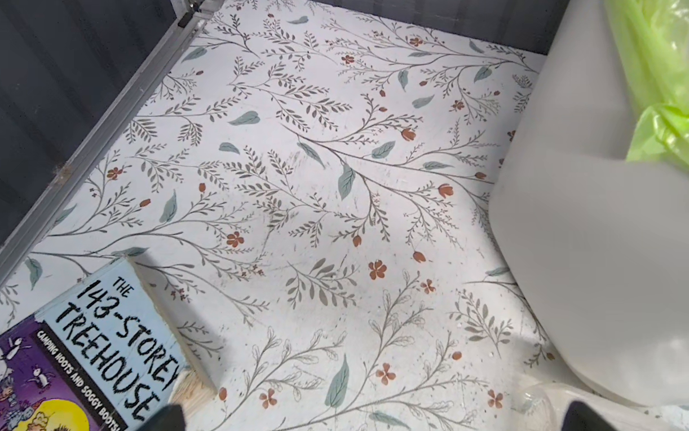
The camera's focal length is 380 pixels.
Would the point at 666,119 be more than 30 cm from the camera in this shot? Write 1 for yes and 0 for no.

0

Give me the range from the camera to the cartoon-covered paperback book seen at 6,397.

26.3 cm or so.

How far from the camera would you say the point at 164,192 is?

Roughly 36.7 cm.

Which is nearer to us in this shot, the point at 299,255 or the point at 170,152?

The nearer one is the point at 299,255.

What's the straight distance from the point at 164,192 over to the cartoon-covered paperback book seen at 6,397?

My estimate is 17.4 cm.

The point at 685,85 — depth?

About 12.5 cm from the camera.

